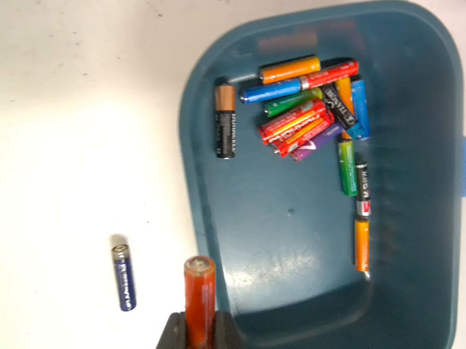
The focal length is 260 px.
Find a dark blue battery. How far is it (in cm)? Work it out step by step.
Pixel: (124, 277)
Opposite edges: (119, 245), (129, 310)
Apparent size = sqrt((129 - 119)^2 + (310 - 245)^2) = 66 px
True size ≈ 5.0 cm
Distance = focal length * true size / apparent size = 260 * 5.0 / 66 = 19.7 cm
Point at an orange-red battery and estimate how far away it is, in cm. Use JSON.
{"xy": [200, 294], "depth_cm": 8.2}
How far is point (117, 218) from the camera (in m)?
0.201
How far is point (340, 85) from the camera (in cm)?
19.4
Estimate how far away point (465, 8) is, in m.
0.207
